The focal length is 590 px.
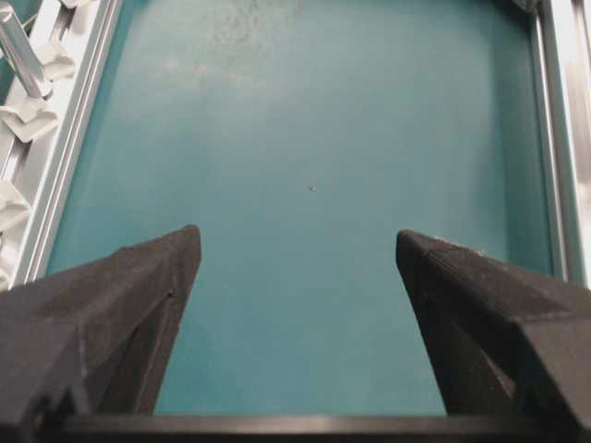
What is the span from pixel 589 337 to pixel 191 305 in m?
0.207

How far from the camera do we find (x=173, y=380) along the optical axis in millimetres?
258

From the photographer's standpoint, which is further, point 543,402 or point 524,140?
point 524,140

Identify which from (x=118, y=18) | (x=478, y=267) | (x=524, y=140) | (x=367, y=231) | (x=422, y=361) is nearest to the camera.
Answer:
(x=478, y=267)

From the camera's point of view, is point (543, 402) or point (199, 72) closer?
point (543, 402)

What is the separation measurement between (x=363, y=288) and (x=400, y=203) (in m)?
0.051

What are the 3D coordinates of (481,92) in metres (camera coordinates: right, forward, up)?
(0.111, 0.333, 0.071)

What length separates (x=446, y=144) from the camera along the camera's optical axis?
318 mm

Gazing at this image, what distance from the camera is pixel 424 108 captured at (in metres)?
0.327

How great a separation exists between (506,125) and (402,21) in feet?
0.293

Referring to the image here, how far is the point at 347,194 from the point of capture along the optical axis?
30.2 centimetres

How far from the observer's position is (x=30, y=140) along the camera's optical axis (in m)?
0.276

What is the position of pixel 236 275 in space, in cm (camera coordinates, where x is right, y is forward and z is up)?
(-2.3, 28.1, -2.7)

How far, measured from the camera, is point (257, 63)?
1.100 ft

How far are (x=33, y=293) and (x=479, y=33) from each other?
0.319 metres

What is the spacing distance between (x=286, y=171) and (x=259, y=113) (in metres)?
0.038

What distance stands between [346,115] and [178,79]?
0.096m

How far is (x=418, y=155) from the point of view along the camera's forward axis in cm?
31.4

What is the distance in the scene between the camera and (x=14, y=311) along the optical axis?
9.4cm

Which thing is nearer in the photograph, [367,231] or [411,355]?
[411,355]

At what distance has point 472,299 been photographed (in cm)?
10.8

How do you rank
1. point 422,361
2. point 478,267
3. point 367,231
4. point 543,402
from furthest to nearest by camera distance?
point 367,231 → point 422,361 → point 478,267 → point 543,402

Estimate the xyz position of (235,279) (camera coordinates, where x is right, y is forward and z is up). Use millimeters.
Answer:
(-24, 280, -29)
